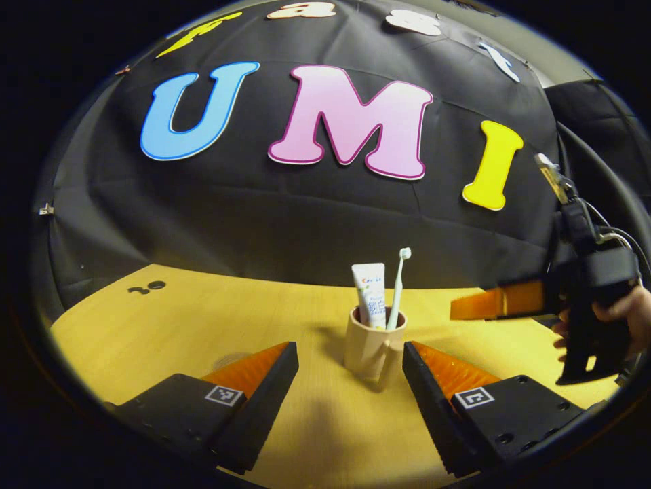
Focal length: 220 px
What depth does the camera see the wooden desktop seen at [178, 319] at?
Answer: 30.7 cm
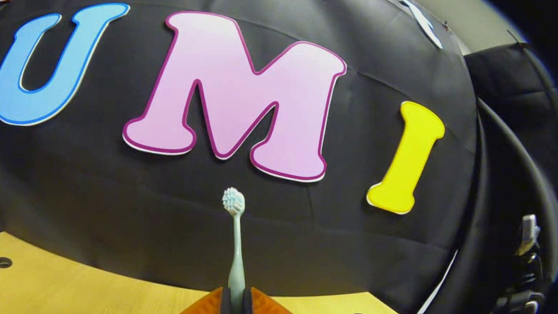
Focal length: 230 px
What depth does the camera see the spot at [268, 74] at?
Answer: 38.1 cm
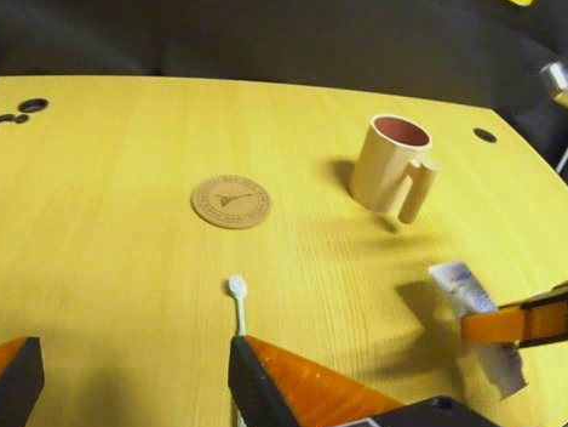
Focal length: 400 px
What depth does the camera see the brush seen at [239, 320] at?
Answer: 31.3 cm
